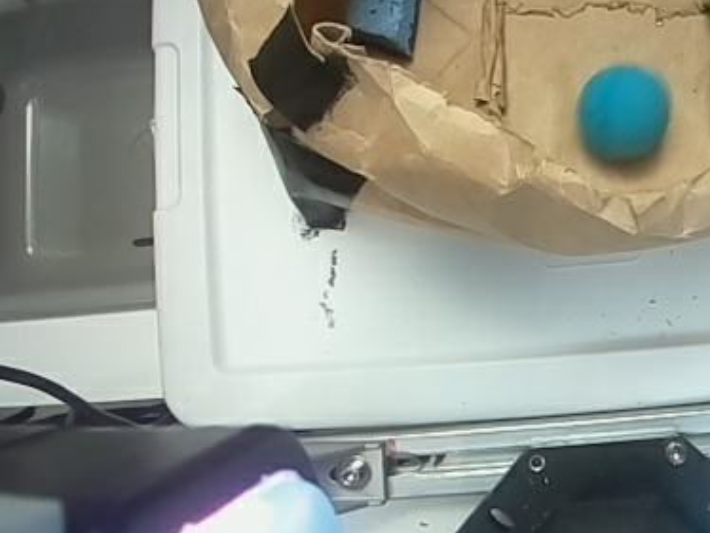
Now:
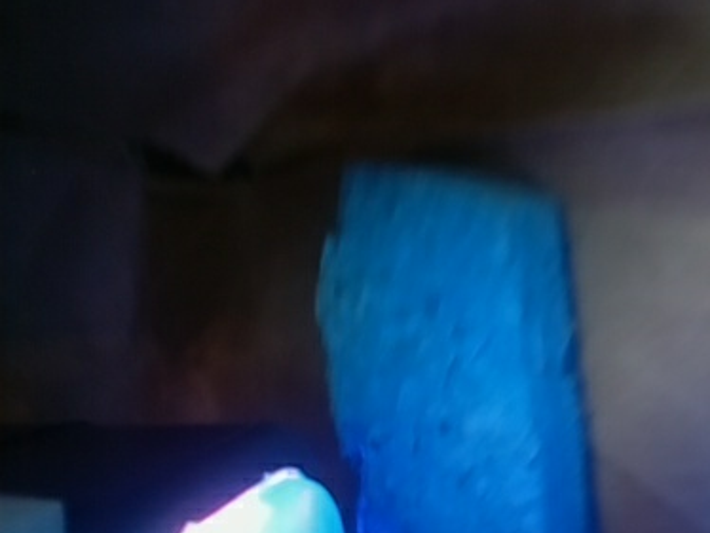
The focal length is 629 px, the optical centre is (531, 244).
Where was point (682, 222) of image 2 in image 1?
out of view
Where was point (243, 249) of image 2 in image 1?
out of view
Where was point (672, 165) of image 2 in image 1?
out of view
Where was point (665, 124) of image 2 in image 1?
out of view
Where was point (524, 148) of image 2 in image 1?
out of view
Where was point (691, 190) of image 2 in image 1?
out of view
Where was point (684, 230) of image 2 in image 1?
out of view
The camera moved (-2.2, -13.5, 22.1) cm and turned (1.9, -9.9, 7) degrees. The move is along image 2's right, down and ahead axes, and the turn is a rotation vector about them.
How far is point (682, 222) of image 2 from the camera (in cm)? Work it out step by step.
Match in image 1: out of view, so can't triangulate
Depth ≈ 8.6 cm
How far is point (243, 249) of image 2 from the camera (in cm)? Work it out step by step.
Match in image 1: out of view, so can't triangulate
Depth ≈ 9.5 cm
